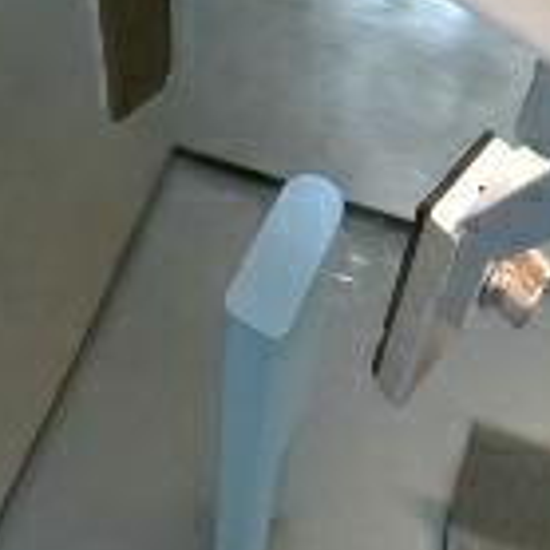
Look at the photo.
Checking the spot at pixel <314, 306> against the spot at pixel <429, 168>, the one with less depth is the spot at pixel <314, 306>.
The spot at pixel <168, 259> appears at a camera distance of 38.3 centimeters.
The depth of the spot at pixel <338, 540> is 30.1 centimeters.
The distance of the spot at pixel <314, 306> from the spot at pixel <476, 373> is about 19.6 centimeters.
From the viewpoint of this photo, the spot at pixel <488, 441> is 29.8 centimeters away.
In camera coordinates, the spot at pixel <57, 77> has a depth of 35.4 centimeters.
